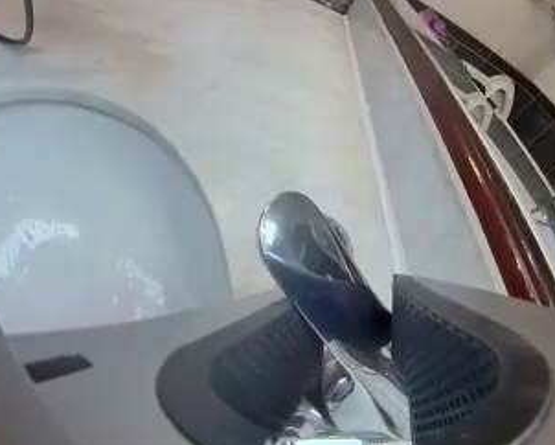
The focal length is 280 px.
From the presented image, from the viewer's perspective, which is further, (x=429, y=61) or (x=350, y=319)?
(x=429, y=61)

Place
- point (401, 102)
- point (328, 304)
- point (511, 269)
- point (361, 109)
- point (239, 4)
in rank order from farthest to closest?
point (239, 4) > point (361, 109) > point (401, 102) > point (511, 269) > point (328, 304)

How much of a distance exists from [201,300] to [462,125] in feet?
0.83

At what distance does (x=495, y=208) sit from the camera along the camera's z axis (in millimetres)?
159

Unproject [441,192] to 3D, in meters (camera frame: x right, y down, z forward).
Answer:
(0.140, -0.020, 0.213)

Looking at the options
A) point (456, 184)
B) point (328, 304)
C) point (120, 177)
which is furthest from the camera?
point (120, 177)

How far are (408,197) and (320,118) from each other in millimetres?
159

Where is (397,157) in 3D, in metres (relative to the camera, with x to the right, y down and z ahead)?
(0.133, -0.069, 0.286)

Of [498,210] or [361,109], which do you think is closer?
[498,210]

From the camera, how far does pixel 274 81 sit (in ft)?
1.15

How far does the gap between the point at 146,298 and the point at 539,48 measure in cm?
194.4

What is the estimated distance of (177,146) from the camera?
0.851ft

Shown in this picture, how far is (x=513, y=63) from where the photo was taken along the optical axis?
1.03 m

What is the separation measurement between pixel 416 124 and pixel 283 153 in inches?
5.83

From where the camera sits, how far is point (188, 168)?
0.830 ft

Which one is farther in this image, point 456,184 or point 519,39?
point 519,39

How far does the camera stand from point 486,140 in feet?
0.59

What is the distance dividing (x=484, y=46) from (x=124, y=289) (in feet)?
5.64

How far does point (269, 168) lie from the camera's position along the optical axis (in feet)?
0.91

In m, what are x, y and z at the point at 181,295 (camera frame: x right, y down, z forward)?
(-0.069, 0.053, 0.211)

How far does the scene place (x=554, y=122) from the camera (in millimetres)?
1004

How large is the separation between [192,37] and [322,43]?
0.863 ft

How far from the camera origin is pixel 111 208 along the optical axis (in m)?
0.22
